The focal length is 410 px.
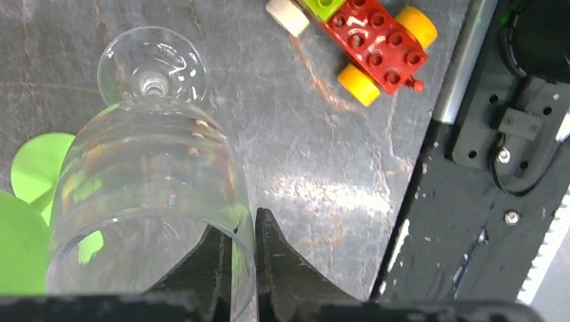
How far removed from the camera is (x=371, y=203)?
31.3cm

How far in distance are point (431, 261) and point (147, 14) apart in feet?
0.908

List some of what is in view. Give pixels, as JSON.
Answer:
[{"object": "clear wine glass", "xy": [149, 172]}]

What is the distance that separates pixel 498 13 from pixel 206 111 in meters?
0.200

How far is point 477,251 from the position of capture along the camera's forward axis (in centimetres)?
33.2

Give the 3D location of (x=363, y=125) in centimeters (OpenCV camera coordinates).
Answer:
(5.5, -2.5, 29.3)

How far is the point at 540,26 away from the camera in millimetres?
245

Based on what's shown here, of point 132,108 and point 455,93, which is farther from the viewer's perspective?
point 455,93

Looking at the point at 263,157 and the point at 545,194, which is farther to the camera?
the point at 545,194

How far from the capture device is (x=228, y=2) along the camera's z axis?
0.847 ft

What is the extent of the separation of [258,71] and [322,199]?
10.5 centimetres

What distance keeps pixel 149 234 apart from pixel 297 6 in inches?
6.51

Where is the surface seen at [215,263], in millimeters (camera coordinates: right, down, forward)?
(-15, 23, 90)

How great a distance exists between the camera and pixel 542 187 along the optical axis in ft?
1.040

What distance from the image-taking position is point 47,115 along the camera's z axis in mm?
268

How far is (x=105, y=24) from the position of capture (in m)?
0.254

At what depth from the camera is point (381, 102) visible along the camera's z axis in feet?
0.948

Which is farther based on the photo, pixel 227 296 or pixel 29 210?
pixel 29 210
